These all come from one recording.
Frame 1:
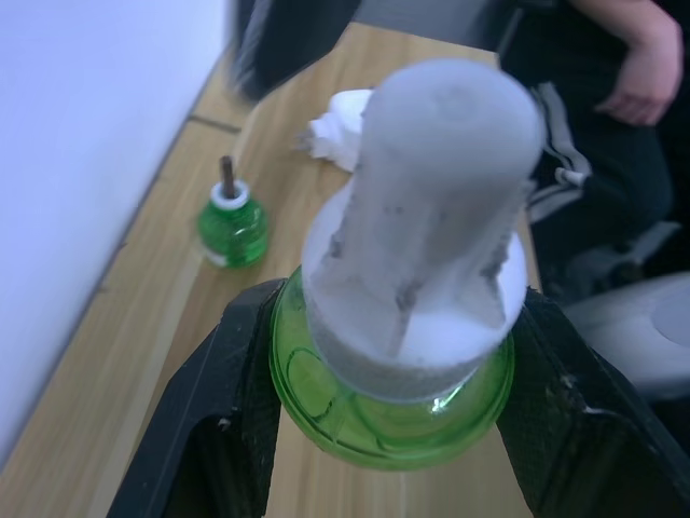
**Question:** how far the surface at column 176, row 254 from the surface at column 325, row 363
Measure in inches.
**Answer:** roughly 9.4 in

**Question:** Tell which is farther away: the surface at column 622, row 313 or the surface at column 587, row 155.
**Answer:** the surface at column 587, row 155

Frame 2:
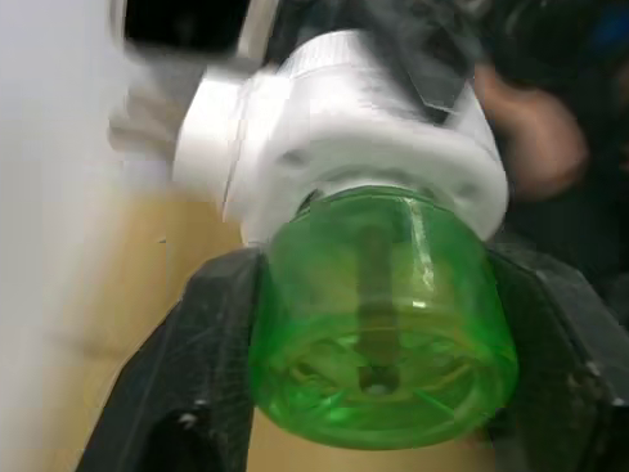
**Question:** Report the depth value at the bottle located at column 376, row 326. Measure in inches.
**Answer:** roughly 2.9 in

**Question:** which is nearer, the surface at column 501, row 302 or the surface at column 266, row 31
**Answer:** the surface at column 501, row 302

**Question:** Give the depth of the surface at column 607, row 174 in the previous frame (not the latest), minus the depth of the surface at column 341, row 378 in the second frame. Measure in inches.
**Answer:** 27.4 in

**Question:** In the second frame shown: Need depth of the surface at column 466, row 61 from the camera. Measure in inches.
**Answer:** roughly 4.5 in

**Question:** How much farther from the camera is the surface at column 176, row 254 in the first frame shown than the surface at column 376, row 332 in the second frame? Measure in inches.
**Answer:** 8.0 in

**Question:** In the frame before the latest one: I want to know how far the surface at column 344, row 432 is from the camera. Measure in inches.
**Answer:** roughly 2.7 in

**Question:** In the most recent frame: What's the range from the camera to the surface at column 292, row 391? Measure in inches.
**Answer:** roughly 3.3 in

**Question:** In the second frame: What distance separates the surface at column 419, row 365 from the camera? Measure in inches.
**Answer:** roughly 3.2 in

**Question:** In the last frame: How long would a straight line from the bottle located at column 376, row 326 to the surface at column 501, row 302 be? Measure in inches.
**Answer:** roughly 1.0 in

